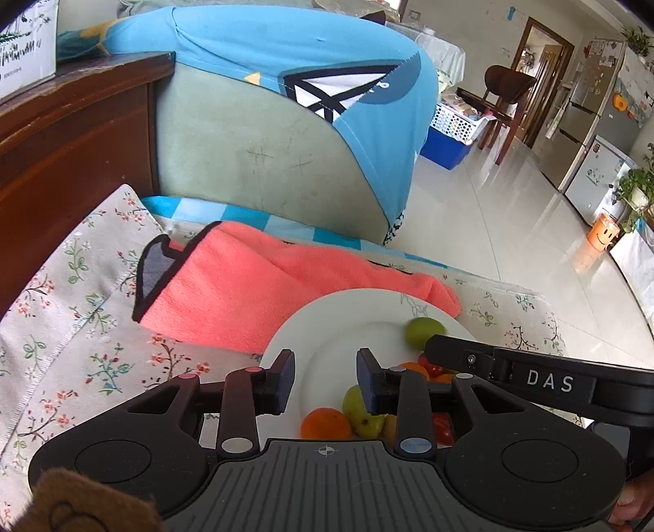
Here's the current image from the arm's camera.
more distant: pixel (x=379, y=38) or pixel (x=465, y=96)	pixel (x=465, y=96)
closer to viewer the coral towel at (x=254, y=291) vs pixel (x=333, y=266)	coral towel at (x=254, y=291)
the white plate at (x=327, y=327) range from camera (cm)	23.6
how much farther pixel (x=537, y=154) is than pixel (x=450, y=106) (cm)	143.7
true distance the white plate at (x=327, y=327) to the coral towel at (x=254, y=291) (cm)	6.4
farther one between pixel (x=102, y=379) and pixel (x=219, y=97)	pixel (x=219, y=97)
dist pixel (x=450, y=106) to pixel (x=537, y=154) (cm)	240.5
